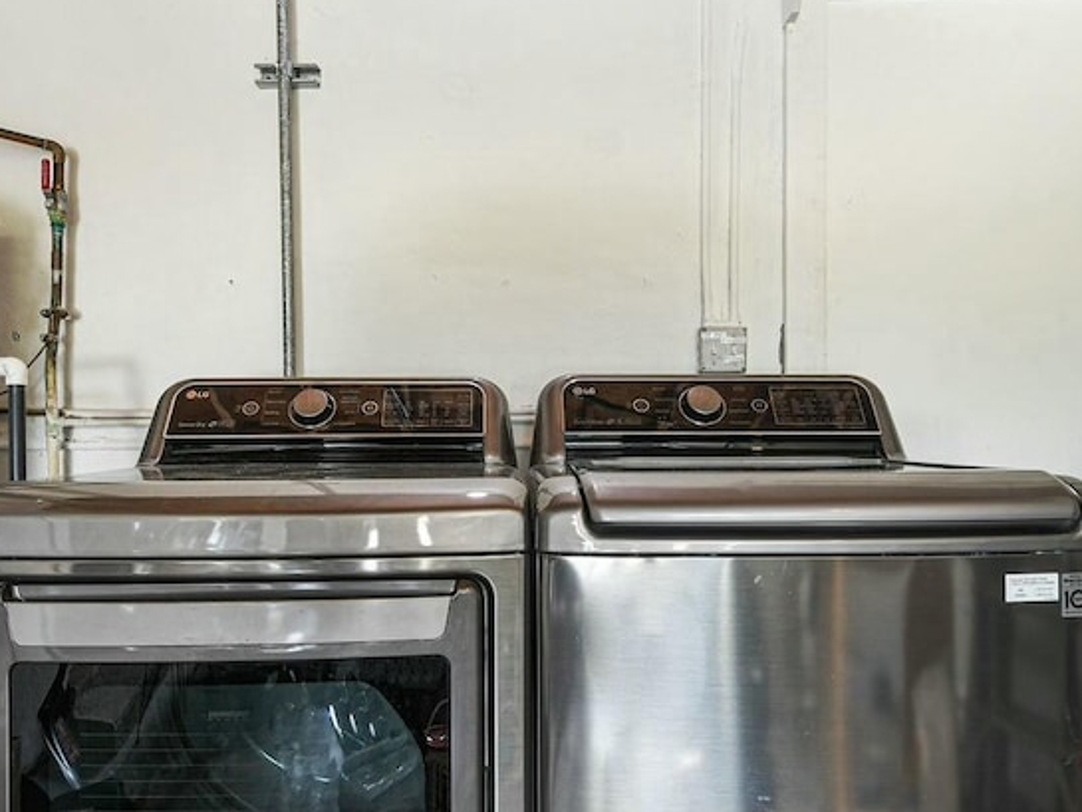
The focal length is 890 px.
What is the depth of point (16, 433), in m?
1.837
